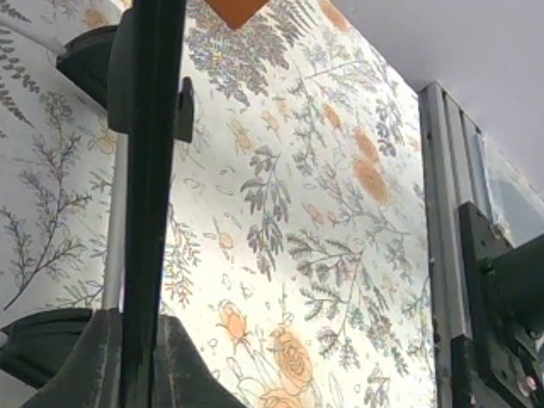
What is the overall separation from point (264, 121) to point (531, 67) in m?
0.432

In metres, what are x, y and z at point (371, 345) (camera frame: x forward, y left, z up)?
(0.423, -0.054, -0.080)

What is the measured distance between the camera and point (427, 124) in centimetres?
75.1

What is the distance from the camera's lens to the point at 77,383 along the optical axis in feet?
0.325

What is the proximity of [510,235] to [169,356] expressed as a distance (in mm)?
645

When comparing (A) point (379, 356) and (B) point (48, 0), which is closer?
(B) point (48, 0)

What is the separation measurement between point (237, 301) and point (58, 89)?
131 mm

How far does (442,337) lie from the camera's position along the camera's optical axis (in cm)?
49.6

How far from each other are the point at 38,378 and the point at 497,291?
15.97 inches

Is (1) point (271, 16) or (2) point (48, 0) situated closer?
(2) point (48, 0)

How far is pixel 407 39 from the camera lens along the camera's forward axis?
800 mm

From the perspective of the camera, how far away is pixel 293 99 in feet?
1.752

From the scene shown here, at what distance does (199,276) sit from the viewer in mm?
339

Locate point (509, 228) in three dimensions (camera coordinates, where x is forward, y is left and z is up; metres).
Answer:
(0.723, -0.216, -0.024)

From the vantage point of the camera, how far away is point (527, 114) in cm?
83.6

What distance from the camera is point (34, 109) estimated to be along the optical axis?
31.4 cm

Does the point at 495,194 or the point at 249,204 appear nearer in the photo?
the point at 249,204

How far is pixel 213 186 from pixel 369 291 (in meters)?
0.129

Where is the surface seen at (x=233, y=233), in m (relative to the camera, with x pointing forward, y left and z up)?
(0.381, 0.021, -0.016)

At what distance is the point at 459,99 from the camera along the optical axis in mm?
831

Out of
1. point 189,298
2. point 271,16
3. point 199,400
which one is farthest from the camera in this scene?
point 271,16

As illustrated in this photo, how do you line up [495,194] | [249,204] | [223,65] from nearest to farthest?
[249,204] → [223,65] → [495,194]

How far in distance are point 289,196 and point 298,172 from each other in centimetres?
3.0
